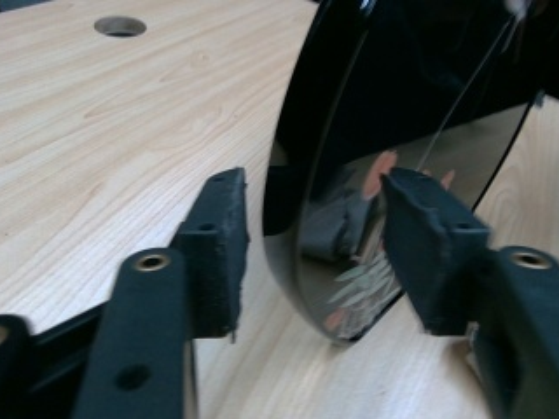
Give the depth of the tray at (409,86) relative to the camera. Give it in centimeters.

about 10.1cm

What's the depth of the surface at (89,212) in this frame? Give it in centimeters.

about 22.6cm

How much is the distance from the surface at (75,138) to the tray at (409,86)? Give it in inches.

about 9.5in

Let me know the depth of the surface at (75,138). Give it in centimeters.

about 26.5cm

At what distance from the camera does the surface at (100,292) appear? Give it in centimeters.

about 19.3cm

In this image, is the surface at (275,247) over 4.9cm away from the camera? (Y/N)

Y

